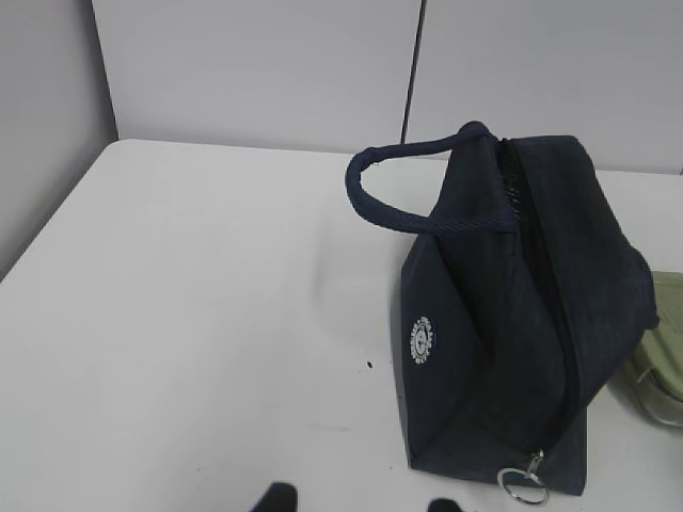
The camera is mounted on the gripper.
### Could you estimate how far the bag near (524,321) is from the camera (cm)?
Roughly 32.2 centimeters from the viewpoint.

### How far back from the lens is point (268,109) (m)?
Approximately 0.742 meters.

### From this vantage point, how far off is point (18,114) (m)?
0.587 meters.

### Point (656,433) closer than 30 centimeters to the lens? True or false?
False.

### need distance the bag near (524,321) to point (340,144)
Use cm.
Just about 50.0 centimeters.

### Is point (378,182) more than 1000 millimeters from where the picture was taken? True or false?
False.

